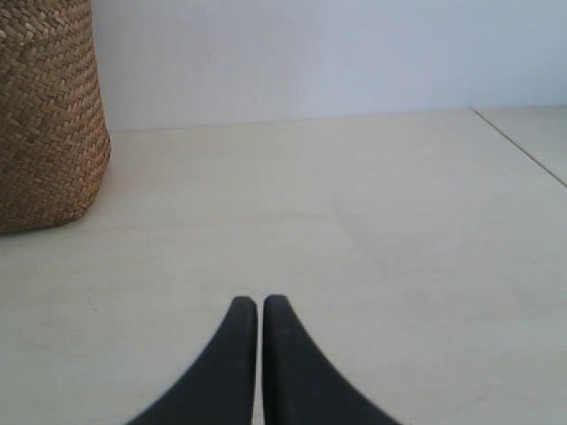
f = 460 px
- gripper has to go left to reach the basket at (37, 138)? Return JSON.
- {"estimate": true}
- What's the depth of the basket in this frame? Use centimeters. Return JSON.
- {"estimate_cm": 42.3}
